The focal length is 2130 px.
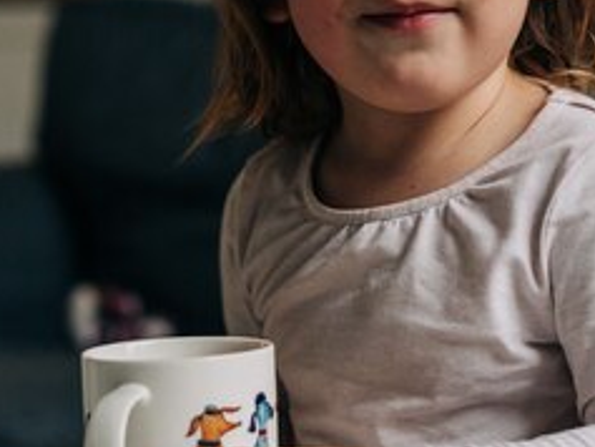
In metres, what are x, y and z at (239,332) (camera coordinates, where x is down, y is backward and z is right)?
(0.06, -1.15, -0.03)

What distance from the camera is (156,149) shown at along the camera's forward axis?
301 cm

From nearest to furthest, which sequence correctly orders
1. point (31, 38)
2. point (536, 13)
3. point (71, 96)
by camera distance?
point (536, 13), point (71, 96), point (31, 38)

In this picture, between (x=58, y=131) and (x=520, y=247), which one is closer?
(x=520, y=247)

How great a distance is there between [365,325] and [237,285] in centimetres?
13

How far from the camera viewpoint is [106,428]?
33.7 inches

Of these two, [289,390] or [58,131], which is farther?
[58,131]

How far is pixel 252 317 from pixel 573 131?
214mm

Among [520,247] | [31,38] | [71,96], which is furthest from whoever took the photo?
[31,38]

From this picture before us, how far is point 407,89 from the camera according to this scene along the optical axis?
1.00 m

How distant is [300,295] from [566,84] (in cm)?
19

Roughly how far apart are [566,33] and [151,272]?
1890mm

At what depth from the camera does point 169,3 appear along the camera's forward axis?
3.13 meters

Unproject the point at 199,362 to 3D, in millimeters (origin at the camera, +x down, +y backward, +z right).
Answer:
(56, -864, -40)

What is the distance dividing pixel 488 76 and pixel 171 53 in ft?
6.66

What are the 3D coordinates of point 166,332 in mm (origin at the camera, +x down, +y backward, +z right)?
(146, -2851, -175)

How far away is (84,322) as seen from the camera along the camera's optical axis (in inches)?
115

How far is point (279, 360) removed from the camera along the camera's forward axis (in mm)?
1077

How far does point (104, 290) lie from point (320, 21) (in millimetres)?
2058

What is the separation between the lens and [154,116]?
3.03 metres

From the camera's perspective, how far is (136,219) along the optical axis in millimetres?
3050

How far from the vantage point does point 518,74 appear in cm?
112
